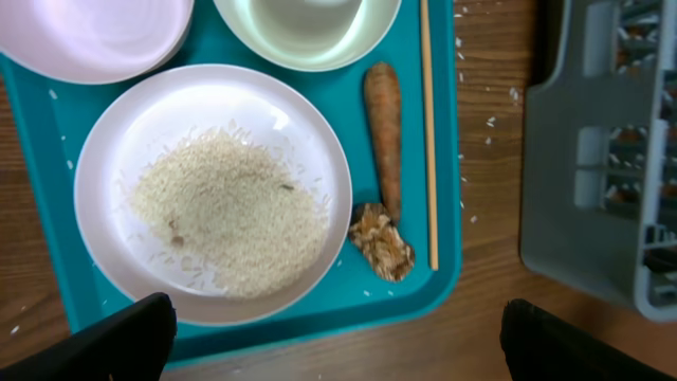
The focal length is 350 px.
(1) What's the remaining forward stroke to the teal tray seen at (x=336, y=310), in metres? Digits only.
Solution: 0.148
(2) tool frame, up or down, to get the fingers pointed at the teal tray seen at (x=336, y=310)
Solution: down
